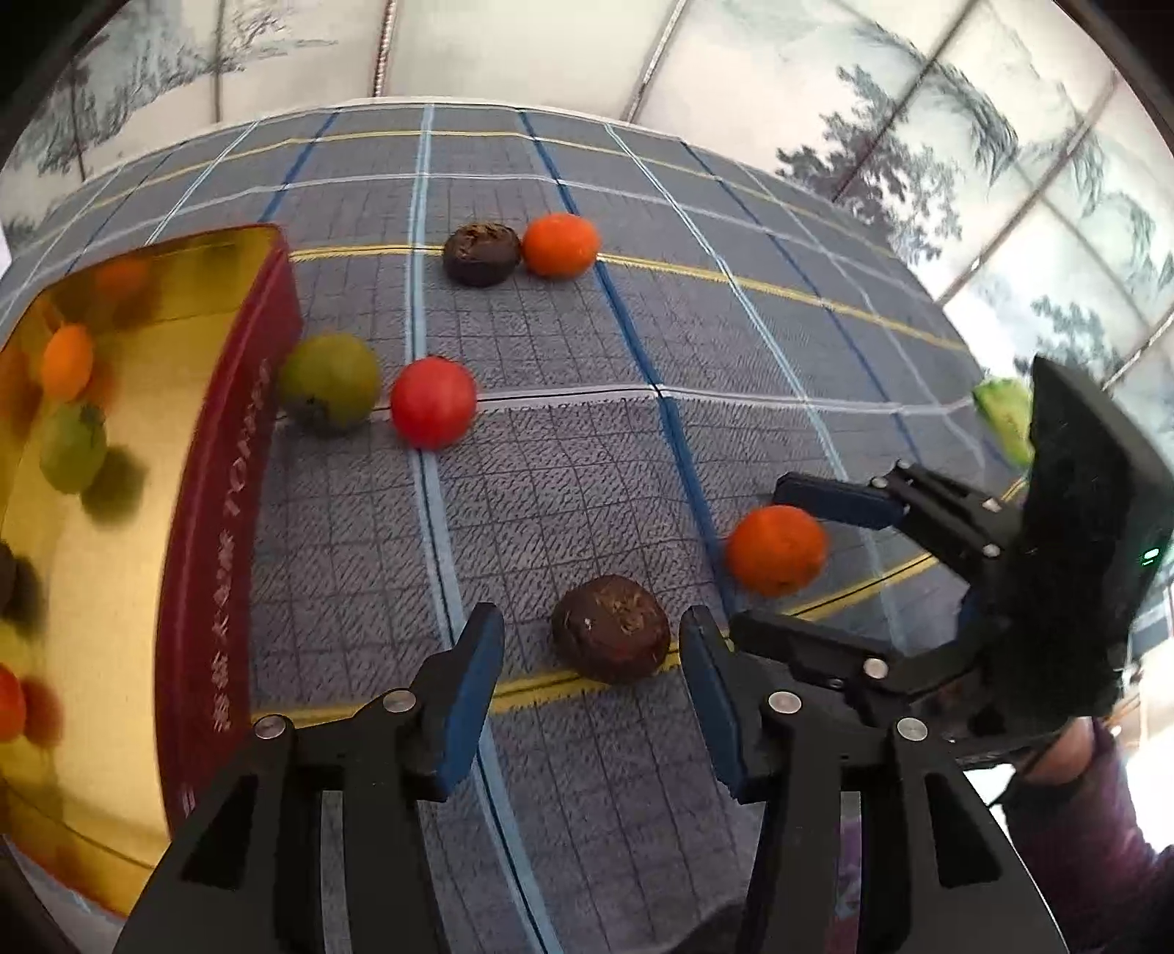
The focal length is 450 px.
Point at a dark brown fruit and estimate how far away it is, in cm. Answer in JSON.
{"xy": [609, 627], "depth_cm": 12.3}
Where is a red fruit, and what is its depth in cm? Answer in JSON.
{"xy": [434, 392], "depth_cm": 13.9}
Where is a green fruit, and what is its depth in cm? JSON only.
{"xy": [328, 382], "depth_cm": 12.6}
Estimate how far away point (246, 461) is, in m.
0.115
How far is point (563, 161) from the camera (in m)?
0.309
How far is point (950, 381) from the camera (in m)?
0.371
